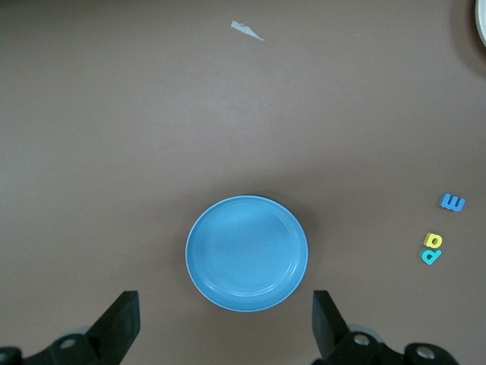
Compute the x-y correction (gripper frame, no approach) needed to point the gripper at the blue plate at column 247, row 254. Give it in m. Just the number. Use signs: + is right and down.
[0.013, 0.081]
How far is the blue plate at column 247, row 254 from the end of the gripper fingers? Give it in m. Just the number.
0.334
